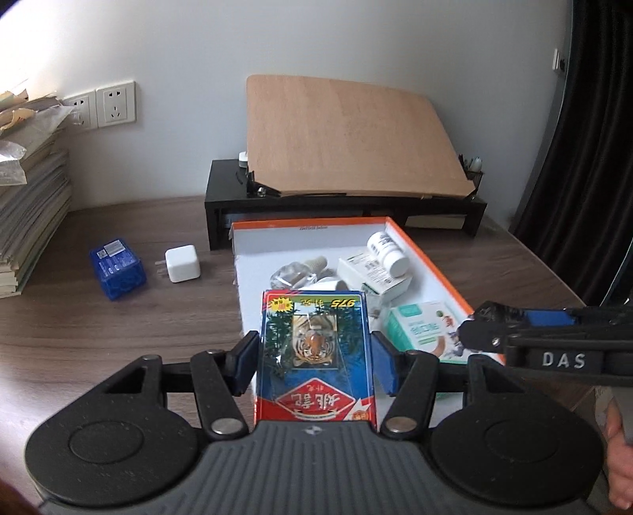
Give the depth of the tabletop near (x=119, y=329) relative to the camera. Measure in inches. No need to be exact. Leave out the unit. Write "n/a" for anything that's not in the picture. 10
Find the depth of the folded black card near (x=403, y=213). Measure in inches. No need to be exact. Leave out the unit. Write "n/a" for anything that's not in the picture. n/a
